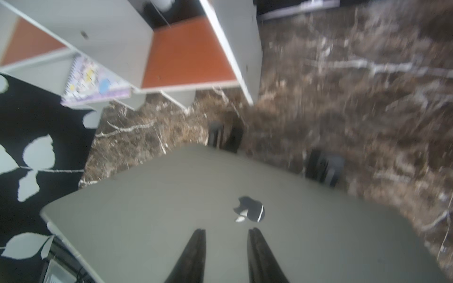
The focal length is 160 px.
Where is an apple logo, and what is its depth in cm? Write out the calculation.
Pixel: (250, 208)
Edges: (233, 209), (264, 209)
Span in pixels = 264 - 233 = 31 px
Physical span ≈ 3.5 cm
Depth = focal length · physical span / span in pixels = 160 · 3.5 / 31 = 18.1 cm
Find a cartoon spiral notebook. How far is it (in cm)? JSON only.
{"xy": [93, 85], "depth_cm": 44.1}
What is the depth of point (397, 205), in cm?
26.1
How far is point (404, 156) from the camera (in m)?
0.270
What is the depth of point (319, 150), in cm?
31.9
